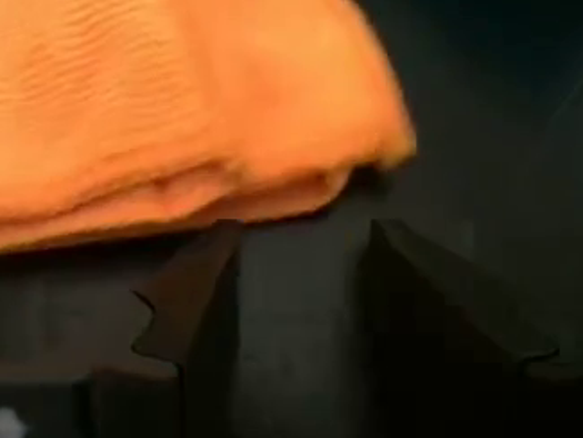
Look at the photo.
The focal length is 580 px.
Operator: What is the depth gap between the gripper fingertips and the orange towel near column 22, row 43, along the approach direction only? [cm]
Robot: 1.6 centimeters along the approach axis.
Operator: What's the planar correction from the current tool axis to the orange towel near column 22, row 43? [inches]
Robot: Go 2.1 inches left and 1.3 inches up.
